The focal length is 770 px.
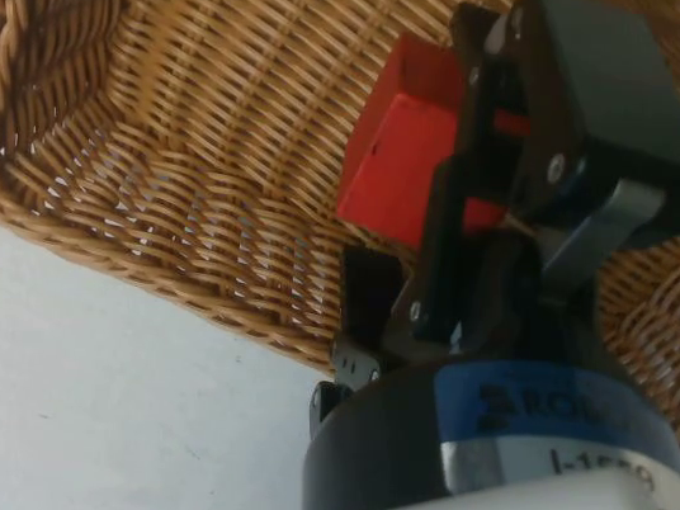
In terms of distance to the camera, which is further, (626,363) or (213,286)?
(626,363)

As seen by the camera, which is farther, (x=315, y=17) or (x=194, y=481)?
(x=194, y=481)

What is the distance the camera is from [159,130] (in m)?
0.298

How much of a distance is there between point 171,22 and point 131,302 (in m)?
0.151

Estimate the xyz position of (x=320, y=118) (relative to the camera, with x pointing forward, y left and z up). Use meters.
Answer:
(0.290, 0.007, 0.051)

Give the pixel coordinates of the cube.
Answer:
(410, 160)

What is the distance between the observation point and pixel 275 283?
11.73 inches

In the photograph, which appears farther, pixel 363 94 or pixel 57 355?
pixel 57 355

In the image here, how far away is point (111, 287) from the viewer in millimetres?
369

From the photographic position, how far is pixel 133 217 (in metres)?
0.284

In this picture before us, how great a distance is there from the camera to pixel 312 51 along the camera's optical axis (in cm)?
27.5

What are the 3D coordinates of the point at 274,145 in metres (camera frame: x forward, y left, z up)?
(0.299, 0.025, 0.043)

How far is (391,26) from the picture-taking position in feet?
0.879

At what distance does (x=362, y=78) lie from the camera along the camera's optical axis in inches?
10.96

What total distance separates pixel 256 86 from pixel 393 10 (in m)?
0.057

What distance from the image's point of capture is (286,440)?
429 millimetres

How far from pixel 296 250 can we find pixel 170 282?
0.054m
